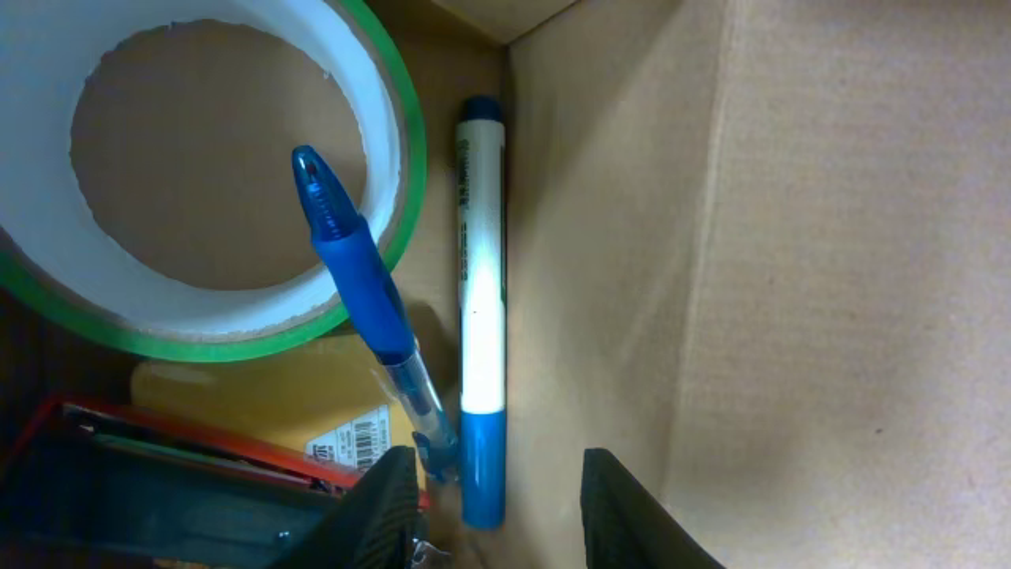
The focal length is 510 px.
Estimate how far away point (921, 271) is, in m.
0.09
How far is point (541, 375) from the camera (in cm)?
14.8
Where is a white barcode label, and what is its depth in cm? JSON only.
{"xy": [356, 443], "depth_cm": 15.8}
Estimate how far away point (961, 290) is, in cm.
8.9
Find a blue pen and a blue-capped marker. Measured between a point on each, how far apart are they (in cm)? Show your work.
Blue pen: pixel (342, 236), depth ≈ 8.8 cm
Blue-capped marker: pixel (479, 128), depth ≈ 16.2 cm
Offset across the image ≈ 4.5 cm
Depth offset = 16.2 - 8.8 = 7.4 cm
Distance = sqrt(offset across the image^2 + depth offset^2) = sqrt(4.5^2 + 7.4^2) = 8.7 cm
